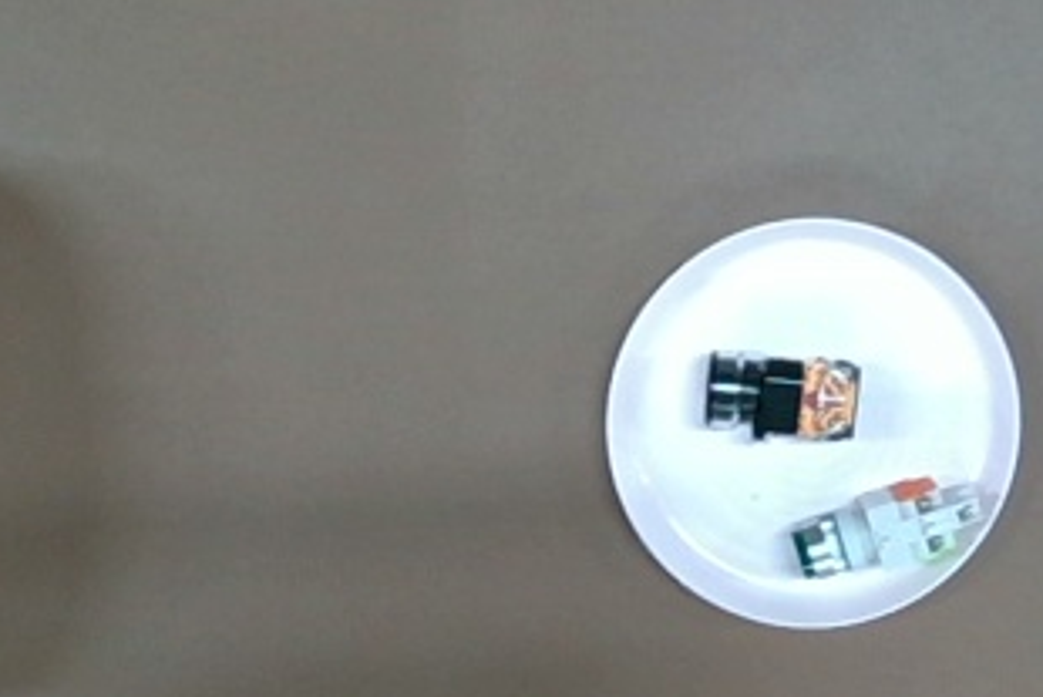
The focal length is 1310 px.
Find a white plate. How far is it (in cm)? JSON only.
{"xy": [795, 291], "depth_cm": 58.7}
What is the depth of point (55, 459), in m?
0.625
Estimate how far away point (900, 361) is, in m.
0.590
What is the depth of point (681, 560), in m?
0.604
